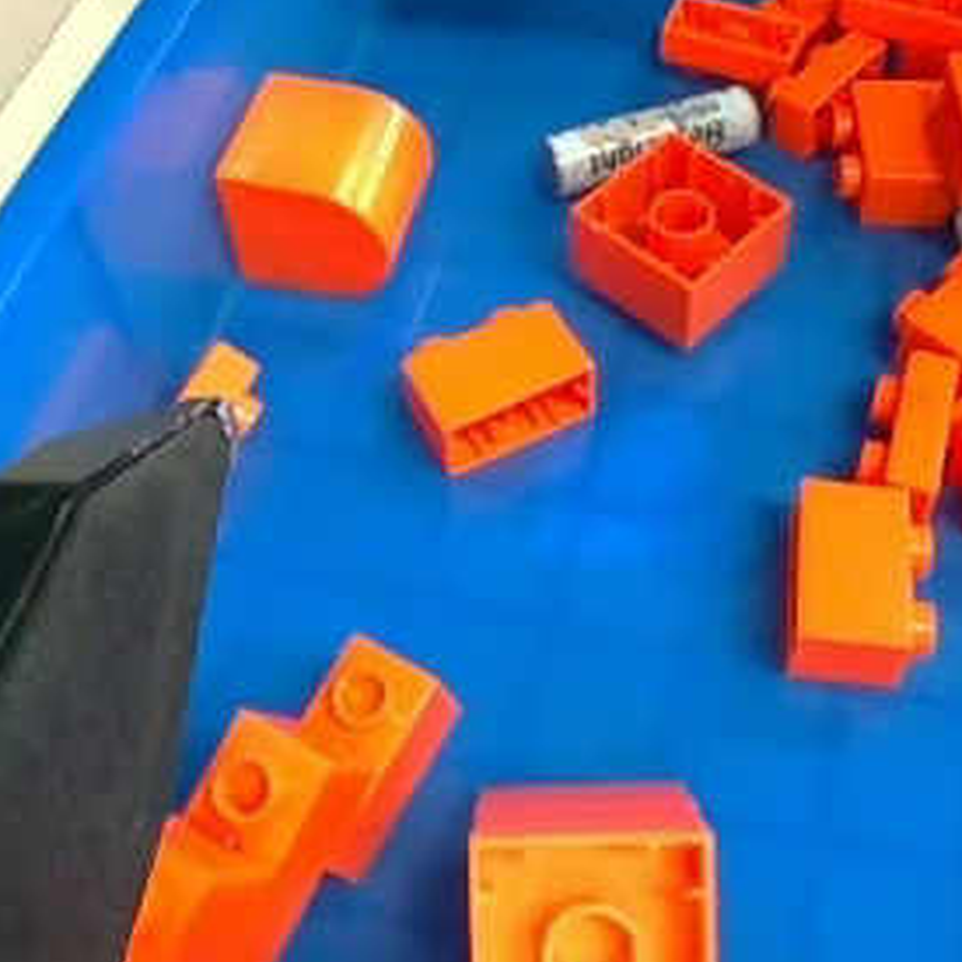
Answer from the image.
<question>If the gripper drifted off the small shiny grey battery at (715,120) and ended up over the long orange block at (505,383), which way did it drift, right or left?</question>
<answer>left</answer>
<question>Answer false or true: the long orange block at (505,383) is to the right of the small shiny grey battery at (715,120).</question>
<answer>false</answer>
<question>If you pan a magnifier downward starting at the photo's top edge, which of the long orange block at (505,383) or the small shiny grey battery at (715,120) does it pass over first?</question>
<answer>the small shiny grey battery</answer>
